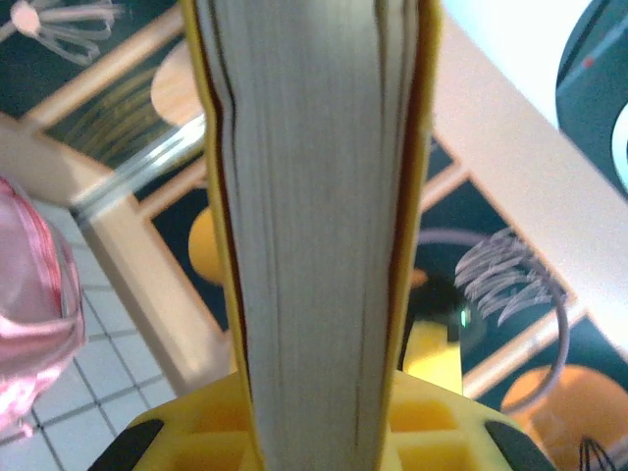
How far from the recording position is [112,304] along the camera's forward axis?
72.9 cm

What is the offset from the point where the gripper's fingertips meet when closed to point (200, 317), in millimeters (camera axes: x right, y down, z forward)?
(-239, 136, 733)

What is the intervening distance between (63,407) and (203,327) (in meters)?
0.351

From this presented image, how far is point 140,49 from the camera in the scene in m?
0.634

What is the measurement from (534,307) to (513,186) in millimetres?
245

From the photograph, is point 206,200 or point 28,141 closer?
point 28,141

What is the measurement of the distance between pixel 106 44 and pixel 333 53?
0.682m

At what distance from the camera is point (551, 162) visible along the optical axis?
787mm

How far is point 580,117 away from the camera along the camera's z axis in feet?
6.695

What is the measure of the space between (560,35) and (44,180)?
7.620 ft

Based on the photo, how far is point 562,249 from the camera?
764 mm

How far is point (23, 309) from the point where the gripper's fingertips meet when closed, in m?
0.419

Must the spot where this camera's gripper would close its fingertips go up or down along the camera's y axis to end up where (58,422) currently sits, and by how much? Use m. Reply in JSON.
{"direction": "down", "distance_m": 0.188}

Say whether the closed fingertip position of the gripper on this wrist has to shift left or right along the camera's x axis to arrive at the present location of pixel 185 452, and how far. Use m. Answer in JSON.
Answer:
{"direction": "left", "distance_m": 0.021}

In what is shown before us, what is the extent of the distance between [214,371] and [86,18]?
65.4cm

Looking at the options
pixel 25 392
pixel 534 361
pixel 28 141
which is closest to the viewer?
pixel 25 392

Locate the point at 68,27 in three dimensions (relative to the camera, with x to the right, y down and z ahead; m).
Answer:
(-0.338, -0.291, 0.532)

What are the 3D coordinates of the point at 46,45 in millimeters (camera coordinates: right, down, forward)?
(-370, -267, 535)

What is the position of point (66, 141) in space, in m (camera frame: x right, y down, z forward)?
(-0.445, -0.173, 0.695)

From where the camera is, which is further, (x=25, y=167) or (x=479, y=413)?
(x=25, y=167)

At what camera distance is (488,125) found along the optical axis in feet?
2.662

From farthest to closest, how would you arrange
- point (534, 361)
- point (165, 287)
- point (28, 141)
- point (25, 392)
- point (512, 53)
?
point (512, 53) > point (165, 287) > point (534, 361) > point (28, 141) > point (25, 392)

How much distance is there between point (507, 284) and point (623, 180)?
179.2 centimetres

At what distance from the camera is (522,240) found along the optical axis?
0.776m

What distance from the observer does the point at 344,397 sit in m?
0.058

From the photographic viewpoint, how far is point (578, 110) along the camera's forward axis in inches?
80.39

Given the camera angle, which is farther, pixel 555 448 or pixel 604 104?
pixel 604 104
